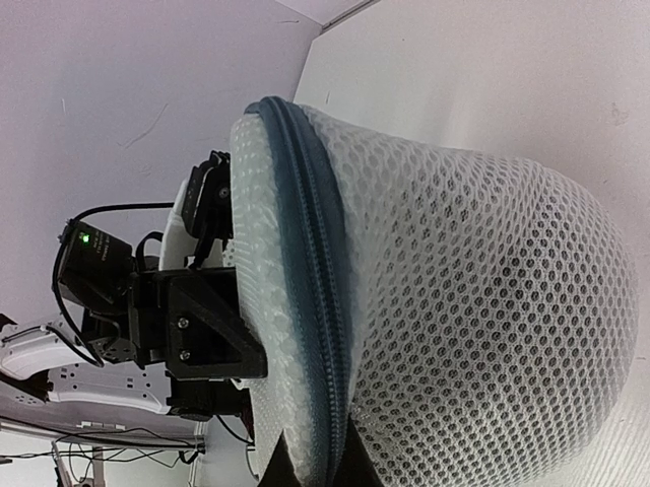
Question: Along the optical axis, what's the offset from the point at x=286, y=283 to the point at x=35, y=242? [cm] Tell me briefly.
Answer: 43.6 cm farther.

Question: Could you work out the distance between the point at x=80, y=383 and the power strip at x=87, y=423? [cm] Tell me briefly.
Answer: Somewhere around 34.9 cm.

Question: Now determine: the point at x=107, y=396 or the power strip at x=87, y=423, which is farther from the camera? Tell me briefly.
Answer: The power strip at x=87, y=423 is deeper.

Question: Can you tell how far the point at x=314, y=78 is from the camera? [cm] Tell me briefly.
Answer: 65.2 cm.

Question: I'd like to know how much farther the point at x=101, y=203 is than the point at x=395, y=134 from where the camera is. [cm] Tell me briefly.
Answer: It's 16.0 cm deeper.

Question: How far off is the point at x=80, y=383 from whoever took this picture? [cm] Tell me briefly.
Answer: Looks like 39.8 cm.

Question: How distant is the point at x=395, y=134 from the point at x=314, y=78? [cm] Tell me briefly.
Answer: Just about 32.9 cm.

